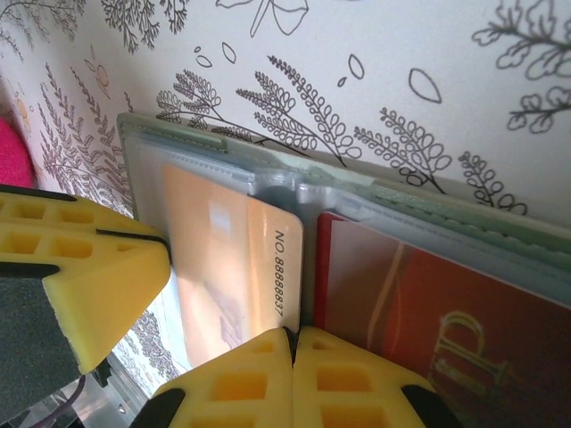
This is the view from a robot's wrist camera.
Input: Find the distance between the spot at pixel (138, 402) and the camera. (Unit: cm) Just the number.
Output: 30.7
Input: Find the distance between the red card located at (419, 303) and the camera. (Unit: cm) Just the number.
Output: 6.7
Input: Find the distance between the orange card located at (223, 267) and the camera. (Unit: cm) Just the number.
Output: 10.3
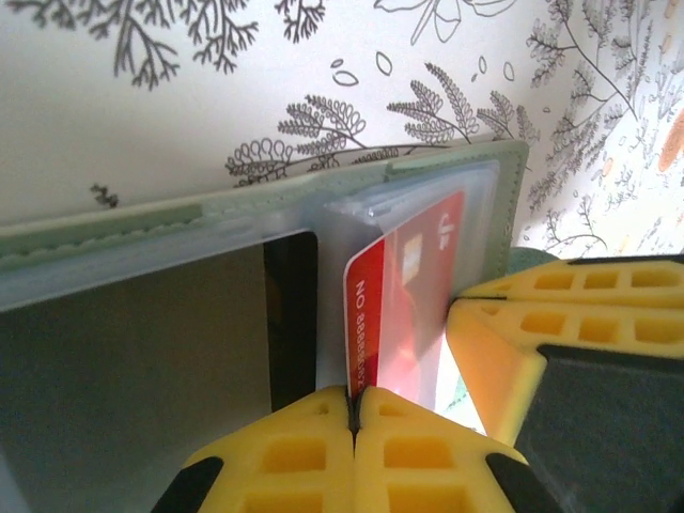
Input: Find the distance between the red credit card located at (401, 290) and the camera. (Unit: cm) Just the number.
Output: 9.7
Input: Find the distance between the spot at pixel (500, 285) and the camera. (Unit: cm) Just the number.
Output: 12.3
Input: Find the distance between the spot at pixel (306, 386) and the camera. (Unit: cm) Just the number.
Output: 9.2
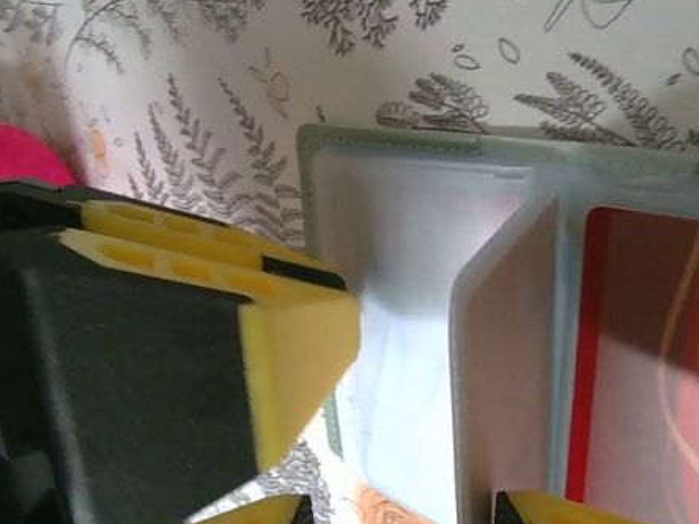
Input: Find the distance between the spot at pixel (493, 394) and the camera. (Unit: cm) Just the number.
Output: 9.5
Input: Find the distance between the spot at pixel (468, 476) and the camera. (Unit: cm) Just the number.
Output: 9.1
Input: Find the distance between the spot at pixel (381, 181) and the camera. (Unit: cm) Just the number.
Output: 15.2
